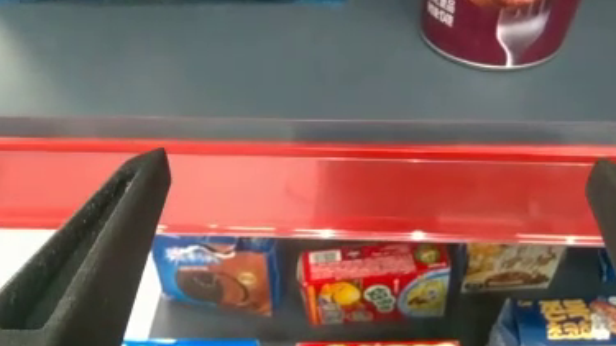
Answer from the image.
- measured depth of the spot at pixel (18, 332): 7.8 cm.
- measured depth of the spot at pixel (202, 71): 24.4 cm.
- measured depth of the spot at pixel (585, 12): 26.1 cm.
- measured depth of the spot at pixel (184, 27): 26.8 cm.
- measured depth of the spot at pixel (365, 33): 25.8 cm.
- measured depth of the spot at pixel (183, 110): 22.7 cm.
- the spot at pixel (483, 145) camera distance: 21.1 cm.
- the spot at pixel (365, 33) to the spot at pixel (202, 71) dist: 7.8 cm.
